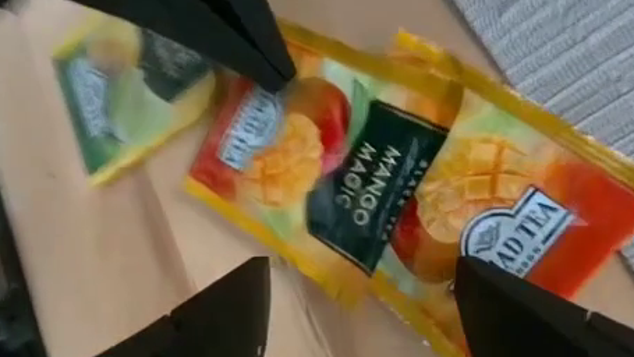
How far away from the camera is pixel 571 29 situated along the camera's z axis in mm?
108

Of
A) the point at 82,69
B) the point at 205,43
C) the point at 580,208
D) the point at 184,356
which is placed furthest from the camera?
the point at 82,69

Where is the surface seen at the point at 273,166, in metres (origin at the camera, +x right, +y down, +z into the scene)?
(-0.014, -0.004, 0.145)

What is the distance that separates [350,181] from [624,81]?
0.235 ft

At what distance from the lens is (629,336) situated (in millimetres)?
64

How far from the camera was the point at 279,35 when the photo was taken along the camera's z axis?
135mm

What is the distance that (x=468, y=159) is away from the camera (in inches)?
4.54

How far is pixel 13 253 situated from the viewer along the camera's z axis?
21.5 centimetres

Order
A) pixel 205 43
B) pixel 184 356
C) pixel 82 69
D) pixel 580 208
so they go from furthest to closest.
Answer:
pixel 82 69 > pixel 205 43 > pixel 580 208 > pixel 184 356

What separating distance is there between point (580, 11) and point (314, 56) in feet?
0.235

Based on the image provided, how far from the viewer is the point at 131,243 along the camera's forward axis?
7.06 inches

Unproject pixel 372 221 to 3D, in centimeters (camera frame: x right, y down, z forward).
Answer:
(1.6, 1.2, 12.7)

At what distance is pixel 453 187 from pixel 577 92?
3.7 cm

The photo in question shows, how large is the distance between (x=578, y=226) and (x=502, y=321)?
3.8 centimetres

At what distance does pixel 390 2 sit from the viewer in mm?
130

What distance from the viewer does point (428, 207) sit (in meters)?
0.119

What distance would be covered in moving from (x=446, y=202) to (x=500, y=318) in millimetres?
40

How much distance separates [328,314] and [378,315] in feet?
0.054

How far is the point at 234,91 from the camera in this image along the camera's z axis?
0.505 feet

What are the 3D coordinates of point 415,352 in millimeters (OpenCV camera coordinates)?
(28, 49, 125)

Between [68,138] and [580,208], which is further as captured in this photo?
[68,138]

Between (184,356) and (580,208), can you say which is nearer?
(184,356)
